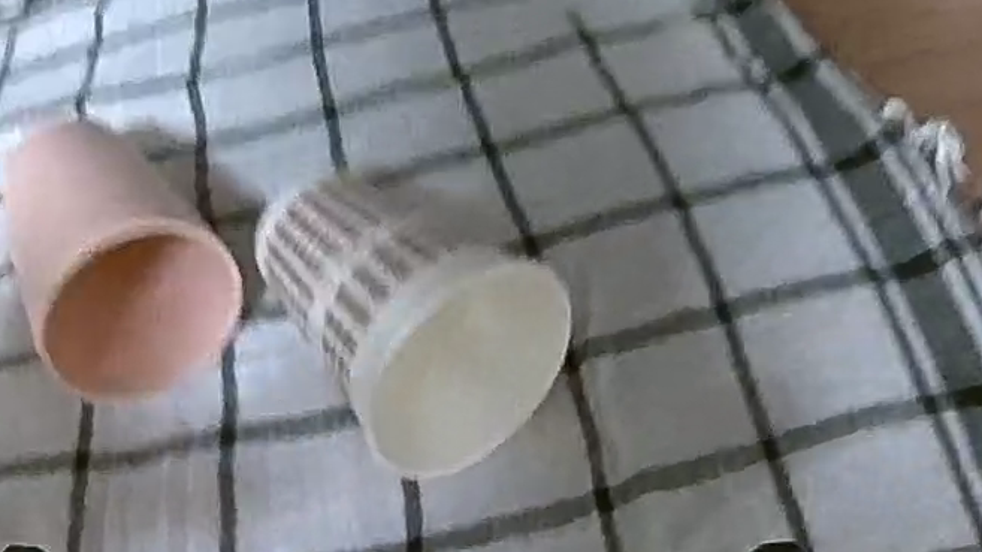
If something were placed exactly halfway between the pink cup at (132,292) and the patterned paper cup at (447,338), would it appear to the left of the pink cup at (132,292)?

no

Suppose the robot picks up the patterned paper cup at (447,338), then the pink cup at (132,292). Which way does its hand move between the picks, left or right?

left

